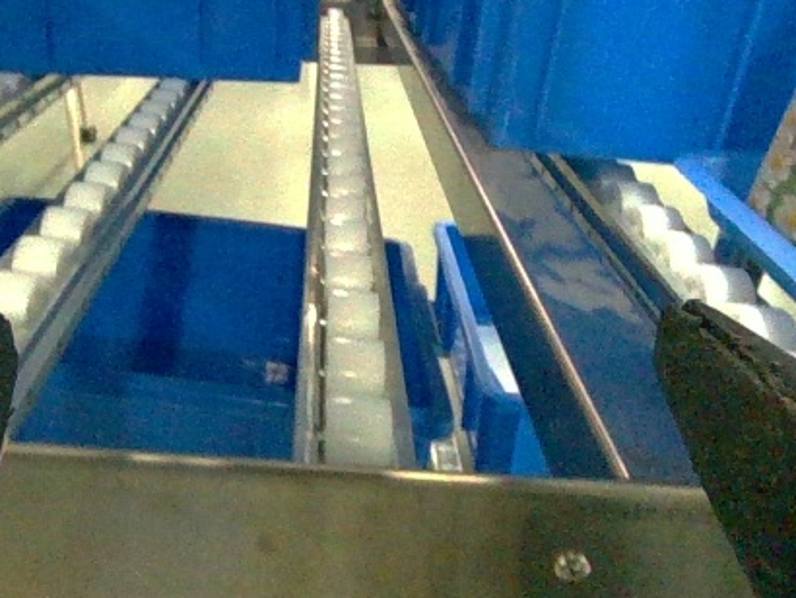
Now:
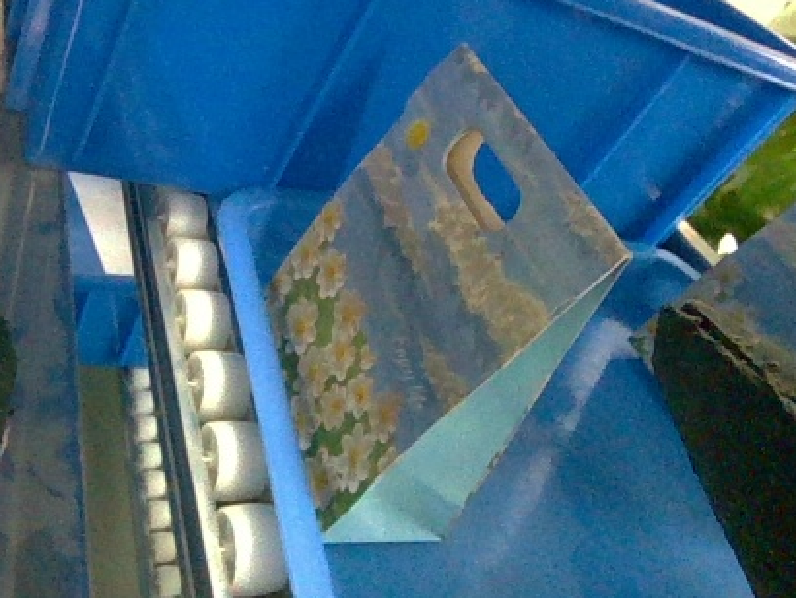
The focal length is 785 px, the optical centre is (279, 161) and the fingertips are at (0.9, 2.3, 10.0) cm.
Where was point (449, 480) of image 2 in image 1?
out of view
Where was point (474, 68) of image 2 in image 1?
out of view
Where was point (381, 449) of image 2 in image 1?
out of view
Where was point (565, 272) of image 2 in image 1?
out of view
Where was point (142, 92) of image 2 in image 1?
[586, 59]
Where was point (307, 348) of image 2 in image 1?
out of view
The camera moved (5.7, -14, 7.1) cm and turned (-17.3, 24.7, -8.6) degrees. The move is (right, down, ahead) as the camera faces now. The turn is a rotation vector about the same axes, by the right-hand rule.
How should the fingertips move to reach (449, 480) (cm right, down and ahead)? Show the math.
In image 1: out of view, so can't triangulate
Depth ~ 27.8 cm
Right of the camera = (x - centre x) * depth / focal length = (449 - 279) * 27.8 / 785 = 6.0 cm
Down from the camera = (y - centre y) * depth / focal length = (480 - 161) * 27.8 / 785 = 11.3 cm
Offset = (right, down, depth) - fingertips = (6.0, 11.3, 27.8) - (0.9, 2.3, 10.0) = (5.1, 9.0, 17.8) cm
Is that point where the fingertips would close? no
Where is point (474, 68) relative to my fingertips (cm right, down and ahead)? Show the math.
In image 1: out of view, so can't triangulate
Depth ~ 29.0 cm
Right of the camera = (x - centre x) * depth / focal length = (474 - 279) * 29.0 / 785 = 7.2 cm
Down from the camera = (y - centre y) * depth / focal length = (68 - 161) * 29.0 / 785 = -3.4 cm
Offset = (right, down, depth) - fingertips = (7.2, -3.4, 29.0) - (0.9, 2.3, 10.0) = (6.3, -5.7, 19.0) cm
Is that point where the fingertips would close? no
